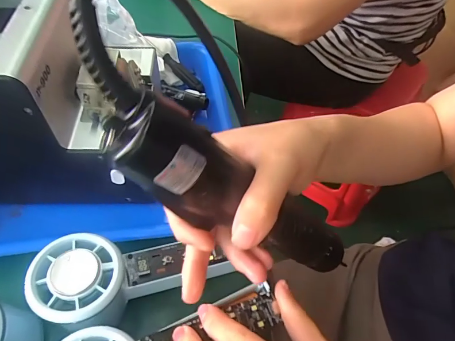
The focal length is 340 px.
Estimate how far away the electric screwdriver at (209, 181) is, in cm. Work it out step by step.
Opposite edges: (114, 114), (321, 271)
True span parallel to the image plane ≈ 15.2 cm
Span in pixels = √((321 − 114)² + (271 − 114)²) = 260 px
Distance from the camera = focal length × true span ÷ span in pixels = 340 × 15.2 ÷ 260 = 19.9 cm
